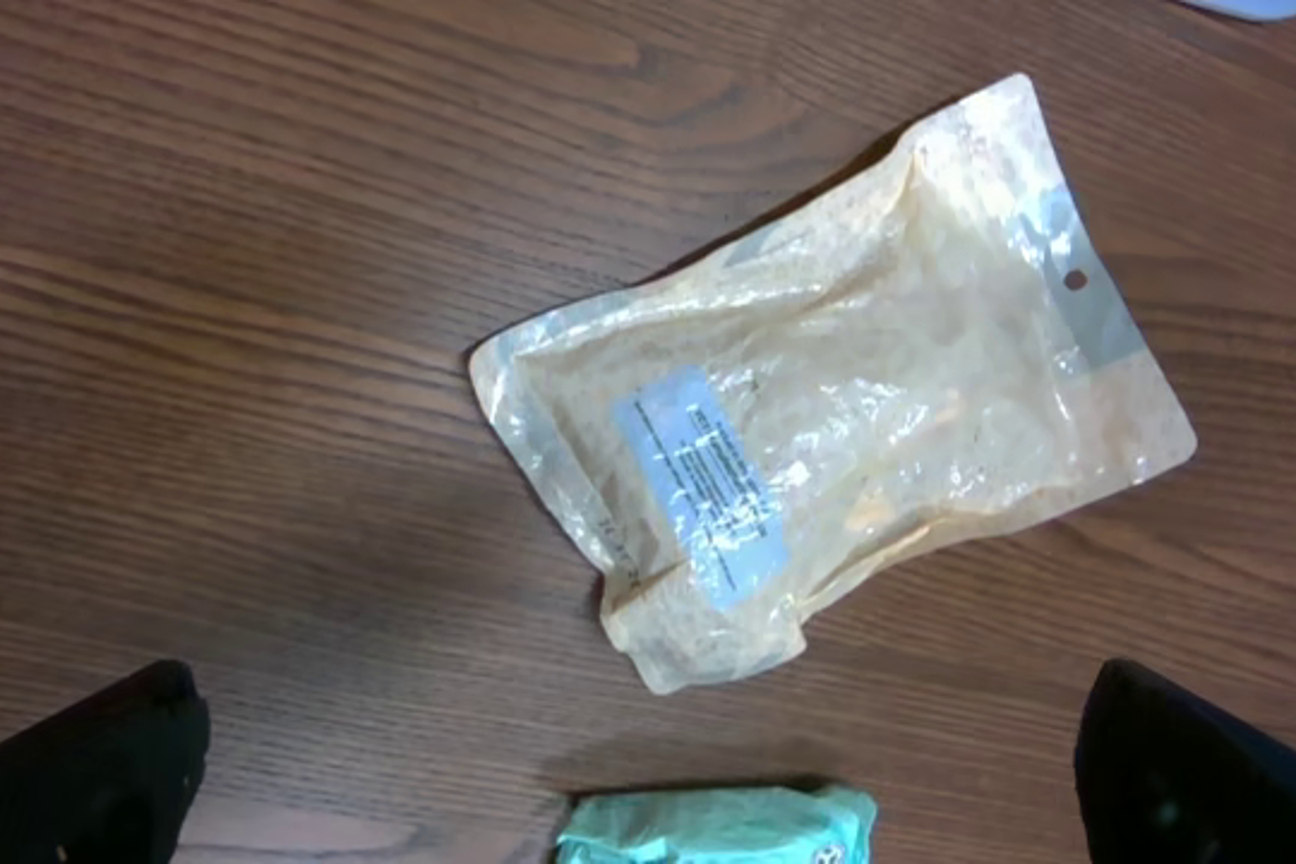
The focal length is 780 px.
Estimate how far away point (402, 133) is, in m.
0.26
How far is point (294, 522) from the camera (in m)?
0.26
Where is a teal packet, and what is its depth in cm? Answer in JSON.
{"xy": [769, 824], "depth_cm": 27.6}
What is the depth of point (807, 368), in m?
0.27
